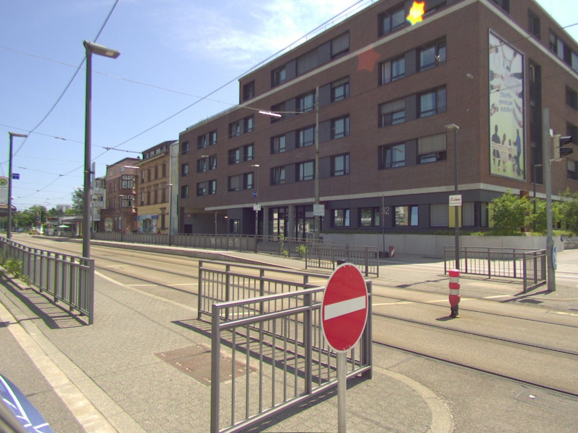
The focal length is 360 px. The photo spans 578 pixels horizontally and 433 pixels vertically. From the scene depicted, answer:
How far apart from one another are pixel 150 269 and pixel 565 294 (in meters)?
13.6

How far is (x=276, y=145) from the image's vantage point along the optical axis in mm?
34494

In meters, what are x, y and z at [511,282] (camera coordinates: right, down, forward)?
(6.42, 1.85, 10.24)

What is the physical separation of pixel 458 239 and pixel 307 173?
1498cm

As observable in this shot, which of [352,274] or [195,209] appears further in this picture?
[195,209]

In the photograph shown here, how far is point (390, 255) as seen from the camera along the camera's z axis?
19442 mm

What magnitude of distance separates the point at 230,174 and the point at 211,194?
5391 mm

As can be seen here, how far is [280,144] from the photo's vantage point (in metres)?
34.4

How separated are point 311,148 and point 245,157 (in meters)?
10.4

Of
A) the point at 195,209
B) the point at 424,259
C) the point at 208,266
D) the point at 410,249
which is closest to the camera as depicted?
the point at 208,266

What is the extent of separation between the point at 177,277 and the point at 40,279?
4.42m

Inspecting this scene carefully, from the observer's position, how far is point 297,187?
103 feet

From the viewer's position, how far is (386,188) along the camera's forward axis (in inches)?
965

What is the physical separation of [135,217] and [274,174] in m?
43.5

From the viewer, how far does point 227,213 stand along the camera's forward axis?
4769 centimetres

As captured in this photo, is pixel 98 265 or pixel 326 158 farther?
pixel 326 158

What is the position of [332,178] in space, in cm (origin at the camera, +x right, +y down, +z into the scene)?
(341, -290, 2828)

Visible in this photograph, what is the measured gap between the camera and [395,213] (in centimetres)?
2439

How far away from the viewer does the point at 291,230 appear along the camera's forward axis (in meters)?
32.5

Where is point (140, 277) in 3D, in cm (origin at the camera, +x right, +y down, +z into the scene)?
(-491, 197, 1208)

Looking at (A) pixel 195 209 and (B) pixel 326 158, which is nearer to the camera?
(B) pixel 326 158

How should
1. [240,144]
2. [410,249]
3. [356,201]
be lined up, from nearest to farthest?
1. [410,249]
2. [356,201]
3. [240,144]

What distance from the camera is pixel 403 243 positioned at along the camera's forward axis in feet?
72.8
